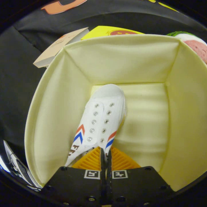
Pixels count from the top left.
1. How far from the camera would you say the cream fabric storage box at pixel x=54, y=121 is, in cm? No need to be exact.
12 cm
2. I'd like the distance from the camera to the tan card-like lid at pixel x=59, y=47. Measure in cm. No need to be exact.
22 cm
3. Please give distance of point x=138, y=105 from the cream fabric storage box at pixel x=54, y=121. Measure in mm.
175 mm
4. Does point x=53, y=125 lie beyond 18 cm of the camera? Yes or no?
no
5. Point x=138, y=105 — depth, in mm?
202 mm
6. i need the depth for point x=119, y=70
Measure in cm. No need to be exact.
16 cm
